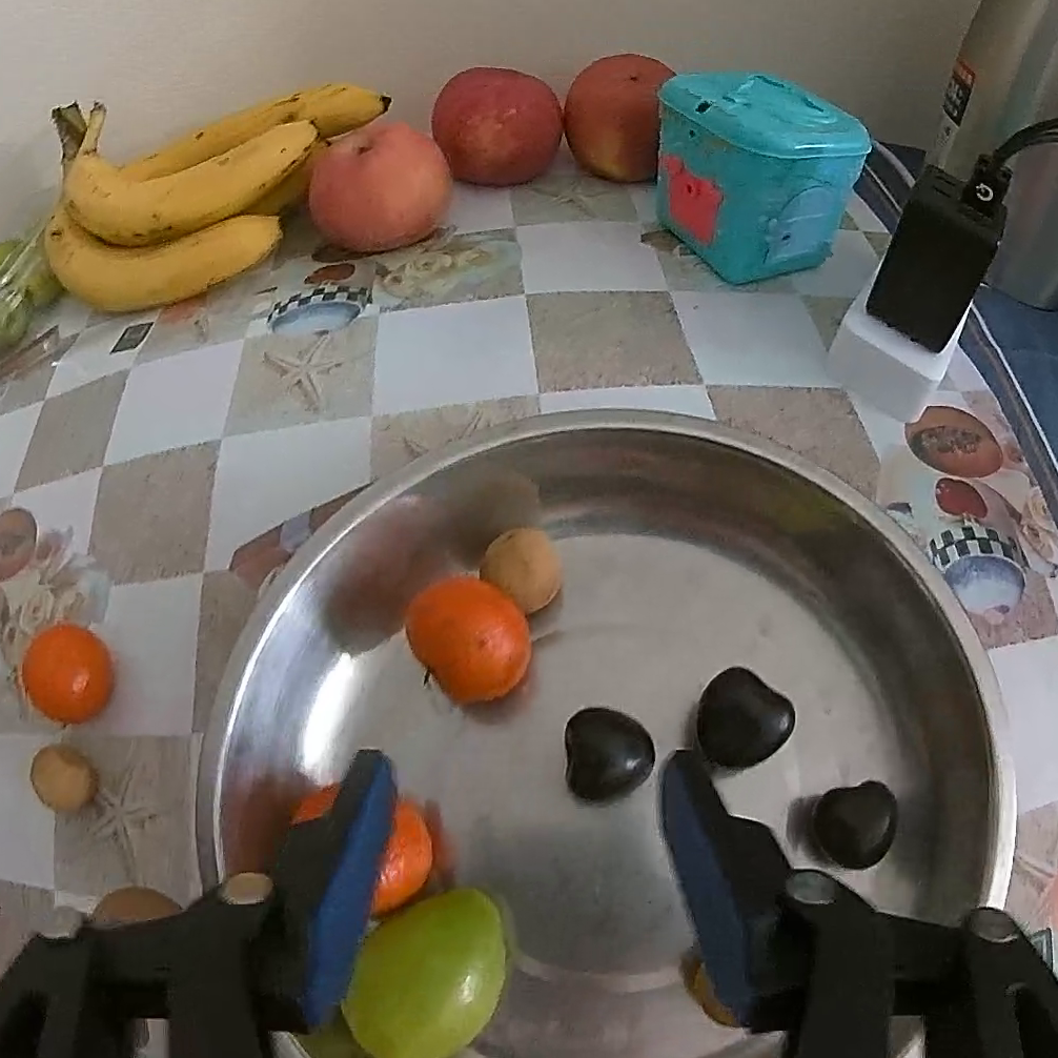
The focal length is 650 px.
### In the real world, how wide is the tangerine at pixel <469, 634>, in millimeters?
About 30 millimeters

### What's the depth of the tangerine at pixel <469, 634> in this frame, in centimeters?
About 17.1 centimeters

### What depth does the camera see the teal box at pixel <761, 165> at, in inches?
About 7.9 inches

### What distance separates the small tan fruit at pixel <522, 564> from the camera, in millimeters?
About 190 millimeters

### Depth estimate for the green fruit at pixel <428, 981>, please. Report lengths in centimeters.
About 13.5 centimeters

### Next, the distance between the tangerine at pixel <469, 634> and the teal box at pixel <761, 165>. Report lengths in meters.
About 0.213 meters

